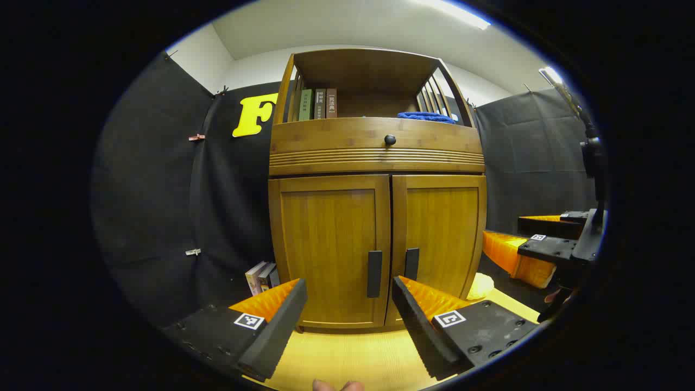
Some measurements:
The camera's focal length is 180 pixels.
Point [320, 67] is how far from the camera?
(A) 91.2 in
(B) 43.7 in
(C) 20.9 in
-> C
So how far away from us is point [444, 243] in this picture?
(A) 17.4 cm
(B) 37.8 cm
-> B
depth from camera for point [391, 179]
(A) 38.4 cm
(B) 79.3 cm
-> A
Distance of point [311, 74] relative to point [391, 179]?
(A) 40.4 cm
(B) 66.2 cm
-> B
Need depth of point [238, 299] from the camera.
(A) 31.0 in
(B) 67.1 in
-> A
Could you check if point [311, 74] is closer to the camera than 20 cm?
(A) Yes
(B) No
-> B
